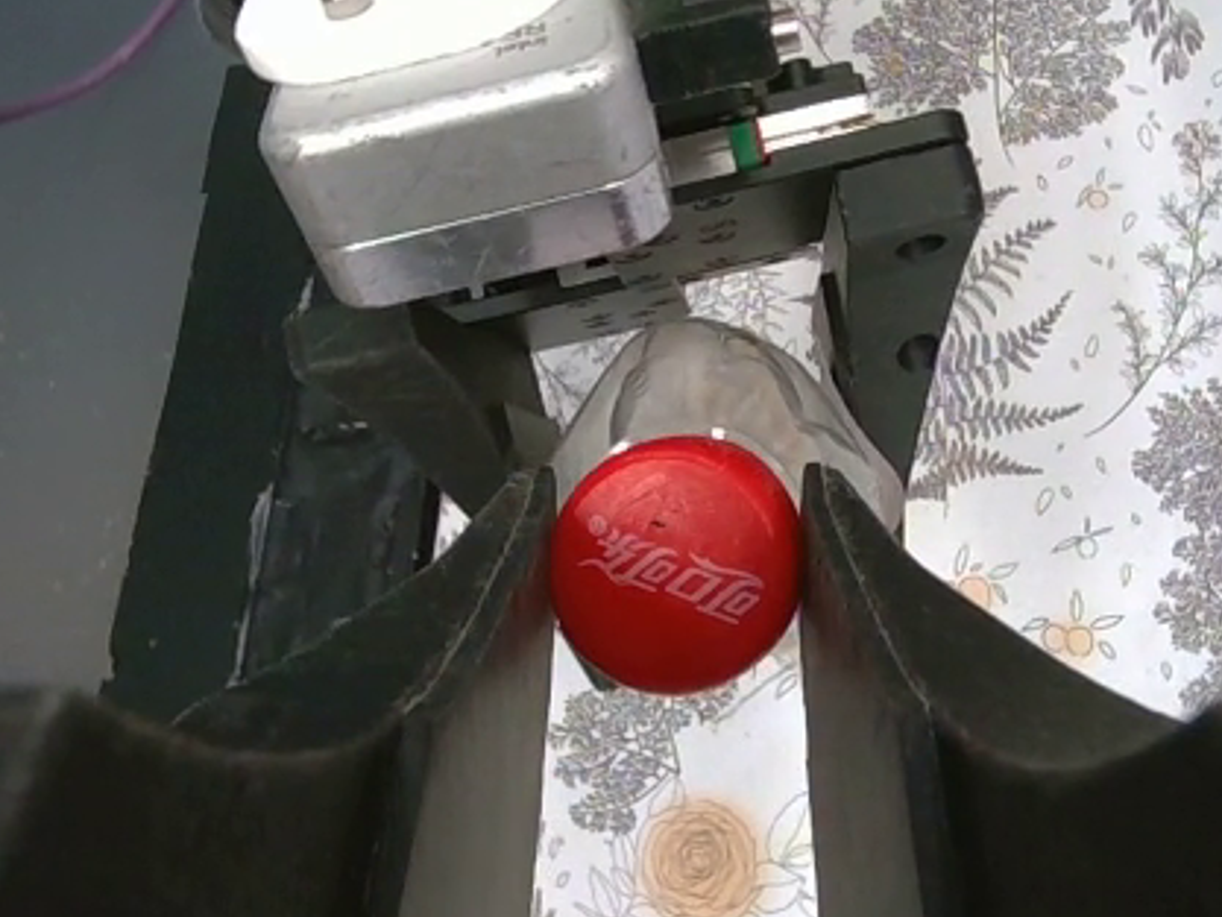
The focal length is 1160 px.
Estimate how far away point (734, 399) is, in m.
0.167
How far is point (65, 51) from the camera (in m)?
0.540
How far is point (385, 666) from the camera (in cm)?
8.3
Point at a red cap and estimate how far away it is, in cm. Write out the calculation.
Position in the image: (675, 569)
Edges: (675, 437), (675, 692)
Size in pixels = 692 - 437 = 255 px
True size ~ 2.9 cm
Distance from the camera = focal length * true size / size in pixels = 1160 * 2.9 / 255 = 13.2 cm
